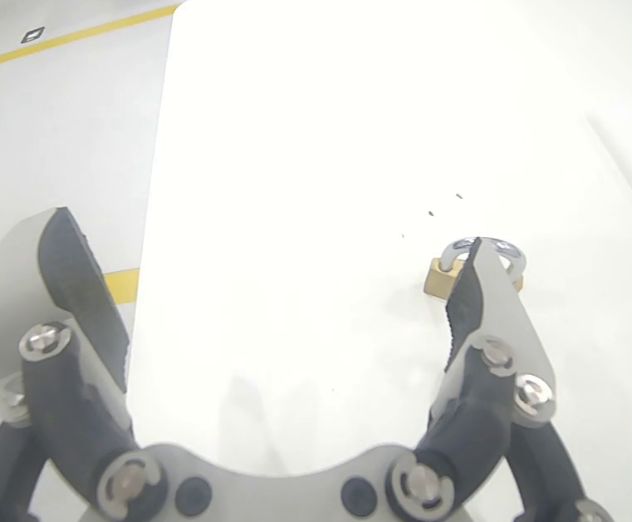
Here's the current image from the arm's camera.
Point <262, 99> further away than point <428, 296>? Answer in JSON.
Answer:
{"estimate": true}
Does the camera see point <297, 405> from a shorter distance than point <2, 52>? Answer in JSON.
Answer:
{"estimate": true}
Where along the depth axis is point <380, 1>, counting from the camera? Report lengths in cm. Answer in JSON.
Answer:
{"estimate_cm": 37.4}
